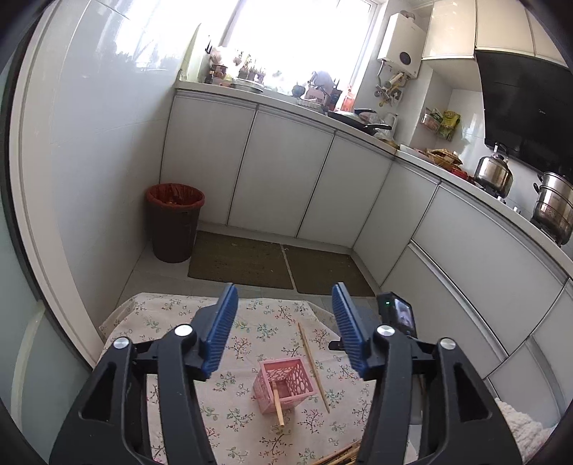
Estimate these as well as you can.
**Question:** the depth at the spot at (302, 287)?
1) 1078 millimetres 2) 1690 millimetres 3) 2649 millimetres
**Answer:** 1) 1078 millimetres

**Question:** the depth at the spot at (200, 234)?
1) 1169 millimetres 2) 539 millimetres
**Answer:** 1) 1169 millimetres

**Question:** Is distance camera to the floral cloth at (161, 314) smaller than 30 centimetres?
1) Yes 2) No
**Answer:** 2) No

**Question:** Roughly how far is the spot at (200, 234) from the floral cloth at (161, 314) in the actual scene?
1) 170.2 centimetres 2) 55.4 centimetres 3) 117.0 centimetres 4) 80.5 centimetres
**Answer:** 4) 80.5 centimetres

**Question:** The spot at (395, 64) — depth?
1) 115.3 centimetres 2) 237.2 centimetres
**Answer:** 1) 115.3 centimetres

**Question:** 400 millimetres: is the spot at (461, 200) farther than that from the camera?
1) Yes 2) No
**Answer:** 1) Yes

